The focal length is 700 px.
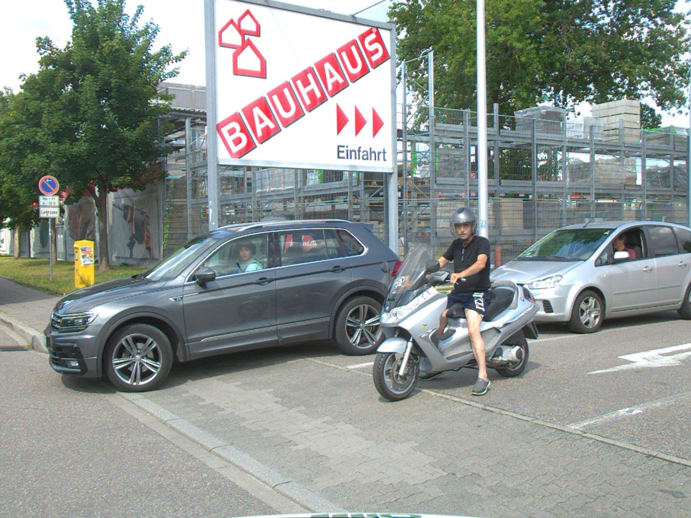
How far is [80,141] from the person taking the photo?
2413 cm

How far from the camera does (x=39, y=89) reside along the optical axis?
80.4ft

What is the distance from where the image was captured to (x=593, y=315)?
10.3 meters

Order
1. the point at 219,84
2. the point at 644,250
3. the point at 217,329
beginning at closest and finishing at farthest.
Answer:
the point at 217,329
the point at 644,250
the point at 219,84

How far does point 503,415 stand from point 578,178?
17434 millimetres

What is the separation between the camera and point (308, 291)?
818 cm

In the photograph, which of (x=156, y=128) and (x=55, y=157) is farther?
(x=156, y=128)

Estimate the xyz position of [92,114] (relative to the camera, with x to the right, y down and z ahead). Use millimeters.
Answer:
(-8643, -4696, 23577)

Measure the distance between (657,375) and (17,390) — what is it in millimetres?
6552

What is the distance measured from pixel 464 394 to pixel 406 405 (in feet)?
1.94

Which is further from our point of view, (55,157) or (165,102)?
(165,102)

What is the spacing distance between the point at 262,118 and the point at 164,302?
6.14m

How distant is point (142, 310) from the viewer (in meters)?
7.31

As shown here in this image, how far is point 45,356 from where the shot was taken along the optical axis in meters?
9.57

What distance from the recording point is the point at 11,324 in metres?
12.8

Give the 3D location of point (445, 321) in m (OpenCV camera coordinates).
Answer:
(1.00, 0.60, 7.02)

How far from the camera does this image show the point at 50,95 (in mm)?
24787

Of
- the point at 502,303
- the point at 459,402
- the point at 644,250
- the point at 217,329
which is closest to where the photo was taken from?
the point at 459,402

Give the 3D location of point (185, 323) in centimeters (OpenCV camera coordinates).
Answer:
(-175, 68, 761)

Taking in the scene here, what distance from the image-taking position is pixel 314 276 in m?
8.27

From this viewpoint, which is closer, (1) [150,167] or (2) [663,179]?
(2) [663,179]

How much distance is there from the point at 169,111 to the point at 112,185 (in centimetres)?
383

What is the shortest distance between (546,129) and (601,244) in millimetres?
9694
